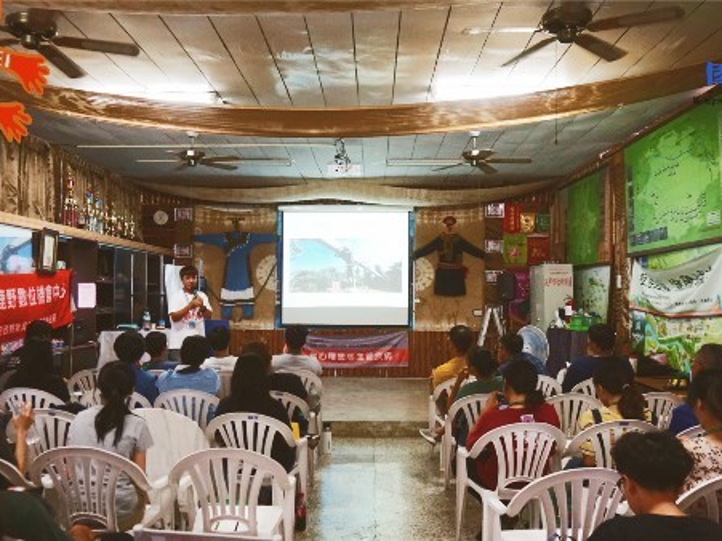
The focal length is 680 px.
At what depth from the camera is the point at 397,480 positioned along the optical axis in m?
5.30

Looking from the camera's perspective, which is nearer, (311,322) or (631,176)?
(631,176)

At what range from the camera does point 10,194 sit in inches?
261

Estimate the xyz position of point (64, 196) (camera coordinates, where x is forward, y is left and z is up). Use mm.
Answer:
(7948, 3480, 875)

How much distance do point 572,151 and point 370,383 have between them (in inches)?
171

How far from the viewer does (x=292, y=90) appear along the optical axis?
596cm

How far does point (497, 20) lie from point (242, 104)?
2862 mm

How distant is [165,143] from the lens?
7.60 m

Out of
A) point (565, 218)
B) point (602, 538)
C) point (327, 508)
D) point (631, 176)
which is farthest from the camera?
point (565, 218)

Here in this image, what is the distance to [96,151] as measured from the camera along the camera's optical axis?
26.2 ft

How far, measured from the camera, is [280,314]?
10974 mm

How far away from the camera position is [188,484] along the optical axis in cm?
336

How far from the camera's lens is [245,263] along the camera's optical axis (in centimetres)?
1098

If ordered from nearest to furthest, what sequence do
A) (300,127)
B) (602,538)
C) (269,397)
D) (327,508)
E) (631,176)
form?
(602,538)
(269,397)
(327,508)
(300,127)
(631,176)

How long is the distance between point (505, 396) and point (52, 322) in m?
4.91

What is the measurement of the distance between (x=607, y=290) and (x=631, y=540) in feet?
22.3

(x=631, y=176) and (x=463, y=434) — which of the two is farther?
(x=631, y=176)

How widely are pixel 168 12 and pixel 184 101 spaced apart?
239 cm

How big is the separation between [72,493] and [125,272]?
22.4 feet

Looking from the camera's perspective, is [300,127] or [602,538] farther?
[300,127]

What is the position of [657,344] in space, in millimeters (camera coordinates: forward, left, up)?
(6810, -2959, -744)

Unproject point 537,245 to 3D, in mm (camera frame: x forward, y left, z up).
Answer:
(10781, -2789, 393)

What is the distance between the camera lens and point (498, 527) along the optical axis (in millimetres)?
3015
